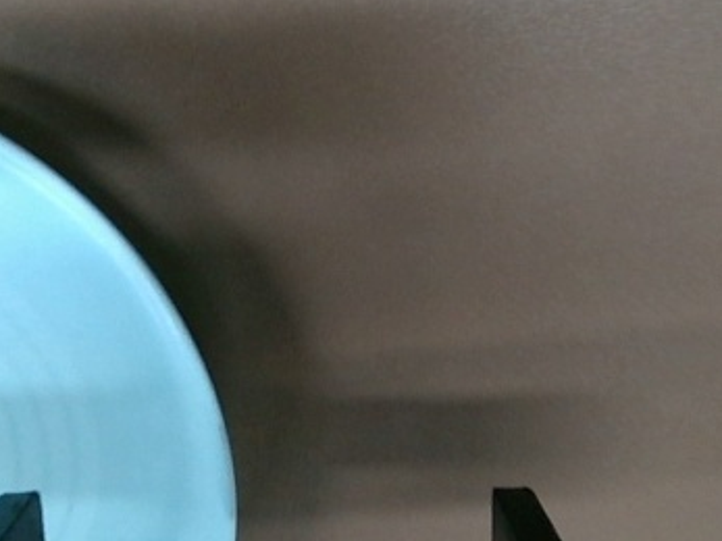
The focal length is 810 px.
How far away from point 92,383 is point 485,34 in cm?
11.7

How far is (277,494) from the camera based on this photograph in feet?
0.64

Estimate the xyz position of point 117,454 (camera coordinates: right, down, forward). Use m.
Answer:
(-0.058, 0.043, 0.191)

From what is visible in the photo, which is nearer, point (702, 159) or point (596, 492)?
point (702, 159)

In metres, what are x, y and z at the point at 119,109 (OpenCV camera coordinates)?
(-0.051, -0.034, 0.167)

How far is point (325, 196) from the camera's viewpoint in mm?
173

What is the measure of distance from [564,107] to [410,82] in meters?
0.03

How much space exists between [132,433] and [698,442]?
0.13 metres

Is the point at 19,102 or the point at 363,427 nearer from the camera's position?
the point at 19,102

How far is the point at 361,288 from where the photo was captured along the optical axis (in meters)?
0.18

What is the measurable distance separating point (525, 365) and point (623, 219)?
0.04 meters

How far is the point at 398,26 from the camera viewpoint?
16.1 cm

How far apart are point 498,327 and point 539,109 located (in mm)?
49

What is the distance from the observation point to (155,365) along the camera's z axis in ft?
0.59

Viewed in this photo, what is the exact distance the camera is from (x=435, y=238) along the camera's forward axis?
175mm

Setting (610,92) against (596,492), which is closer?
(610,92)

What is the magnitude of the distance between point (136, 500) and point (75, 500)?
0.01 metres

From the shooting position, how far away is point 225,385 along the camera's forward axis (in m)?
0.19

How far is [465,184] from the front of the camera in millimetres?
171

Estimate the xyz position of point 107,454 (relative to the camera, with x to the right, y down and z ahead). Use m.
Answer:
(-0.060, 0.044, 0.191)

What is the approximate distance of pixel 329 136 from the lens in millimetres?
168
